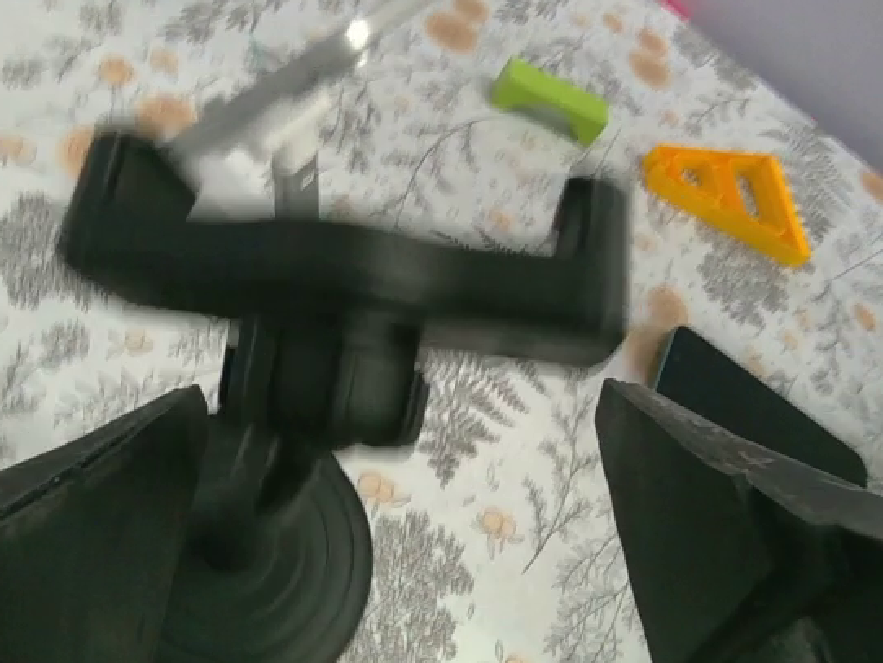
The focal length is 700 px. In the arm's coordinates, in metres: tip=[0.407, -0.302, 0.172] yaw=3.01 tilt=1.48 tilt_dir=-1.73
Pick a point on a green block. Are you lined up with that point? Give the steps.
Green block: pixel (530, 87)
Going straight down, the gripper lands at: (271, 560)
Offset right in the image ~ 0.129 m
Offset up in the image ~ 0.308 m
Image right, in the arm's axes = (cos(yaw), sin(yaw)) = (cos(3.01), sin(3.01)) = (-0.991, 0.131)
Image up, in the arm's axes = (-sin(yaw), cos(yaw)) = (-0.131, -0.991)
Move = offset right * image right + offset up * image up = 0.129 * (-0.991, 0.131) + 0.308 * (-0.131, -0.991) = (-0.168, -0.288) m
Target = tip + move = (0.407, -0.302) + (-0.168, -0.288) = (0.239, -0.590) m
Length of the move = sqrt((-0.168)**2 + (-0.288)**2) = 0.333 m
Lined up (within 0.02 m)? 0.333 >= 0.02, so no
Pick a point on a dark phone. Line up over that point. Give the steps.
Dark phone: pixel (707, 383)
Going straight down, the gripper lands at: (271, 560)
Offset right in the image ~ 0.239 m
Offset up in the image ~ 0.124 m
Image right, in the arm's axes = (cos(yaw), sin(yaw)) = (cos(3.01), sin(3.01)) = (-0.991, 0.131)
Image up, in the arm's axes = (-sin(yaw), cos(yaw)) = (-0.131, -0.991)
Move = offset right * image right + offset up * image up = 0.239 * (-0.991, 0.131) + 0.124 * (-0.131, -0.991) = (-0.253, -0.092) m
Target = tip + move = (0.407, -0.302) + (-0.253, -0.092) = (0.154, -0.394) m
Length of the move = sqrt((-0.253)**2 + (-0.092)**2) = 0.269 m
Lined up already (within 0.02 m)? 0.269 >= 0.02, so no
